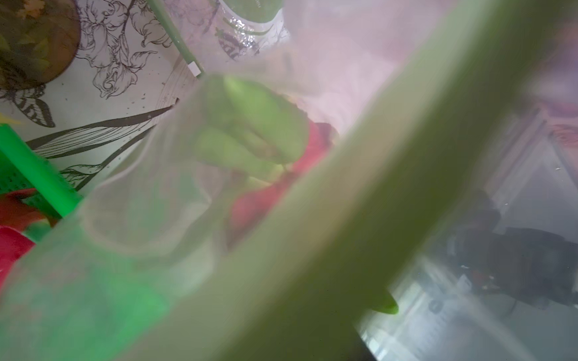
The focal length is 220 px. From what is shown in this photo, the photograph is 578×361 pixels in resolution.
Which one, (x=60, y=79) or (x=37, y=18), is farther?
(x=60, y=79)

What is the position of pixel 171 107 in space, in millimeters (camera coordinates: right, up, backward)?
(-154, 89, -283)

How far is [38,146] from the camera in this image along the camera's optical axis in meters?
0.242

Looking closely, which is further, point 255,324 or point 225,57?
point 225,57

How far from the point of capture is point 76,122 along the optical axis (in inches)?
9.94

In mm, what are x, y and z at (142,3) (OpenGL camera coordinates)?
(-184, 209, -271)

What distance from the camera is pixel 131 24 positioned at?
0.268 m

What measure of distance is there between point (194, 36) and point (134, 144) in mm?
153

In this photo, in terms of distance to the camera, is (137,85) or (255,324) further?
(137,85)

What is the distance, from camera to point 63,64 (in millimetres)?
243

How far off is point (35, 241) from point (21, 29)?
7.07 inches

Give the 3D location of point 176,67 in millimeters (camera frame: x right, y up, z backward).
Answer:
(-147, 138, -284)

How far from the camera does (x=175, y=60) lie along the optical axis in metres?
0.283

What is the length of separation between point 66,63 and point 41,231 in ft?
0.611

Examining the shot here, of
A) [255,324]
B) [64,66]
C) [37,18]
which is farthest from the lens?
[64,66]

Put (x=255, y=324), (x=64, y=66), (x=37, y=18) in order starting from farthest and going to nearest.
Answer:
(x=64, y=66) → (x=37, y=18) → (x=255, y=324)

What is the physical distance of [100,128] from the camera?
0.853 ft

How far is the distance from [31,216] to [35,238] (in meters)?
0.023

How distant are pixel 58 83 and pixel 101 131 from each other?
0.220 feet

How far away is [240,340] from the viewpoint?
0.069 meters

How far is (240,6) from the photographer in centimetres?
24.6

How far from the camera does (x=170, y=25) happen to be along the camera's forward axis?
0.281 m

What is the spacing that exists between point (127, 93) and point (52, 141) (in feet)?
0.323
